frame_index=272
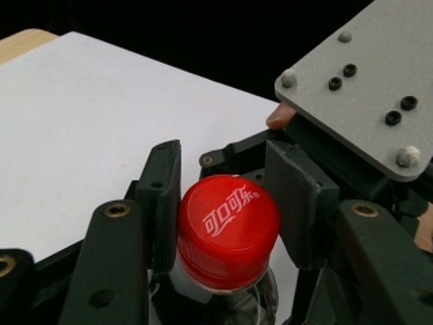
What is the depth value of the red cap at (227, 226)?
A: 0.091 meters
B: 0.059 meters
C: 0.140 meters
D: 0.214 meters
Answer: A
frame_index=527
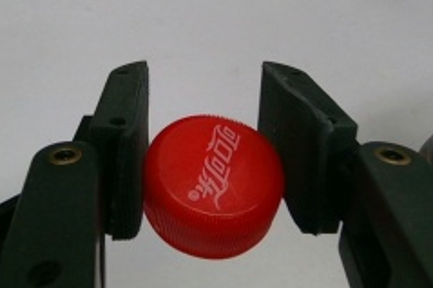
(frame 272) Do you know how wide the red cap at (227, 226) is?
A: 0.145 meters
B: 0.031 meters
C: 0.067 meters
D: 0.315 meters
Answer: B
